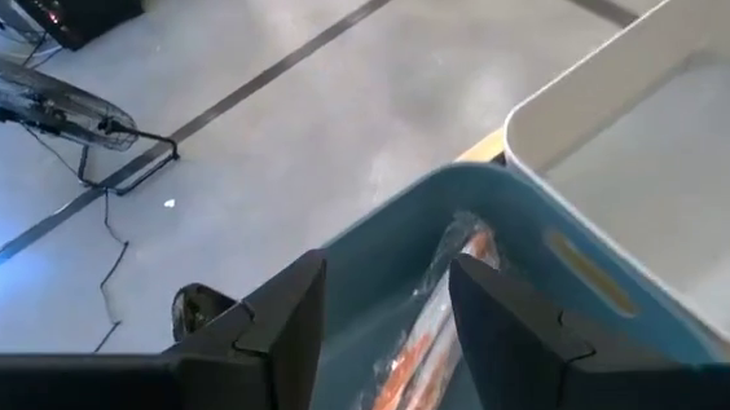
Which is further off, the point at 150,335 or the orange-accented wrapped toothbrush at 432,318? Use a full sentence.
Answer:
Of the point at 150,335 and the orange-accented wrapped toothbrush at 432,318, the one sitting further away is the point at 150,335.
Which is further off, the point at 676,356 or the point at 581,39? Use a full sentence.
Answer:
Of the point at 676,356 and the point at 581,39, the one sitting further away is the point at 581,39.
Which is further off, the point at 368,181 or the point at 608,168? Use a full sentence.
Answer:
Of the point at 368,181 and the point at 608,168, the one sitting further away is the point at 368,181.
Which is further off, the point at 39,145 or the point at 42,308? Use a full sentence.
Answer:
Of the point at 39,145 and the point at 42,308, the one sitting further away is the point at 39,145.
